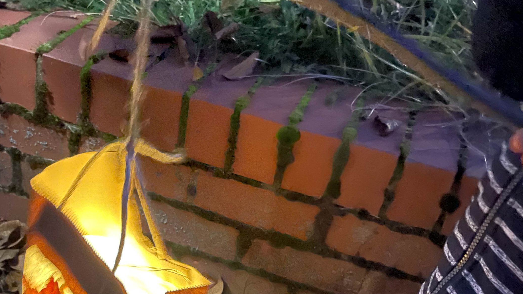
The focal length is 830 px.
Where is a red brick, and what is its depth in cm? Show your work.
Position in the image: (253, 206)
Edges: (196, 187), (312, 225)
Size in the image = √((312 − 196)² + (225 − 187)²) = 122 px
Real size ≈ 20.0 cm
Distance from the camera = focal length × real size ÷ size in the image = 830 × 20.0 ÷ 122 = 136.1 cm
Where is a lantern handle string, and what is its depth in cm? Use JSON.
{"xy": [137, 77], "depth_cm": 85.5}
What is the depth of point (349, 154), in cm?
121.9
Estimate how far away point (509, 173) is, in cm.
95.8
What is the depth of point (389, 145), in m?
1.21
